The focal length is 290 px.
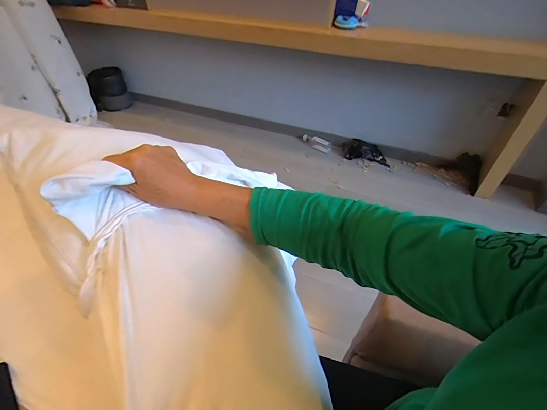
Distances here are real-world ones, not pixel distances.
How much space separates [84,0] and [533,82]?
2229mm

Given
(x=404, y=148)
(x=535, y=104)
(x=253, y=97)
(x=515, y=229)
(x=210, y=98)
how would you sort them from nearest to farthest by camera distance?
(x=535, y=104), (x=515, y=229), (x=404, y=148), (x=253, y=97), (x=210, y=98)

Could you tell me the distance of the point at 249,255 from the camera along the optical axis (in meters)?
0.410

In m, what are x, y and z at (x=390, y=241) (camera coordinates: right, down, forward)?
(0.122, 0.038, 0.305)

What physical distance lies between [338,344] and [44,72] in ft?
6.954

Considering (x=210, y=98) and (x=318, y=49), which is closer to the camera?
(x=318, y=49)

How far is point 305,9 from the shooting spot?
49.77 inches

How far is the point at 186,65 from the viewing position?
1859 millimetres

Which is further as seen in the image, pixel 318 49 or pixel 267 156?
pixel 267 156

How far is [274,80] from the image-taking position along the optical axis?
1611mm

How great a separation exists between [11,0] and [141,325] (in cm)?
200.1

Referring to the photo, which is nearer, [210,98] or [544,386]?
[544,386]

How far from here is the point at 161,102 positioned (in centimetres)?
224.3

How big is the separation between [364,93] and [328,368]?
122.4 centimetres

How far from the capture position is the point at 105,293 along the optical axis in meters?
0.315

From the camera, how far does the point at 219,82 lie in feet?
6.131

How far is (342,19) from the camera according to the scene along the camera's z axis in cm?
125.8

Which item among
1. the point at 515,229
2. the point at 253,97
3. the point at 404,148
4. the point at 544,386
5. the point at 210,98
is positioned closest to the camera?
the point at 544,386

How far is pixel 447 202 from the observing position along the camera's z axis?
4.921 ft

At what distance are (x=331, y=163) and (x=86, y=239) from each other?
150.2 centimetres

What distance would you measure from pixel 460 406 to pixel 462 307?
3.18 inches

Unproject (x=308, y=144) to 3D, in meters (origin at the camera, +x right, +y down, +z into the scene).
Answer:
(0.218, -0.378, 1.818)

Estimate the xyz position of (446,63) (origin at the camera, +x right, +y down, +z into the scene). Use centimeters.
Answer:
(68.4, -56.1, 115.5)
